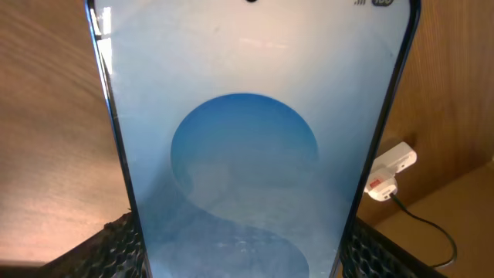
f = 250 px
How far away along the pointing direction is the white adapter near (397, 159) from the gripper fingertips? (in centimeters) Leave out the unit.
31.1
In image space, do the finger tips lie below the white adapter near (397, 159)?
yes
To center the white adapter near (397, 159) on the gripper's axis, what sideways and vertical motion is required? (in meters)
right: 0.265; down: 0.153
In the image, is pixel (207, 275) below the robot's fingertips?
yes
